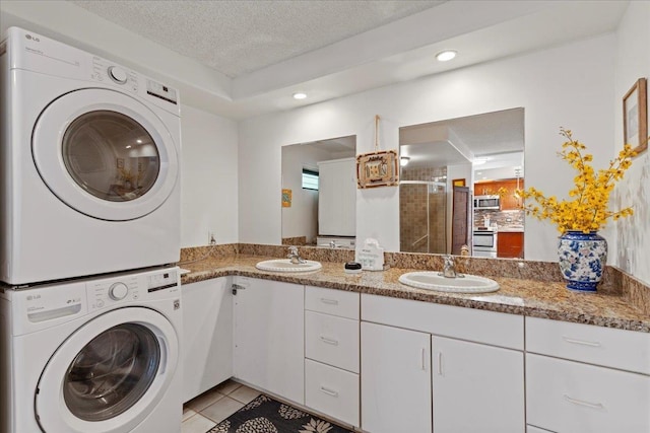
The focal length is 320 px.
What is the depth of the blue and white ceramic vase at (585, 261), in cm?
145.3
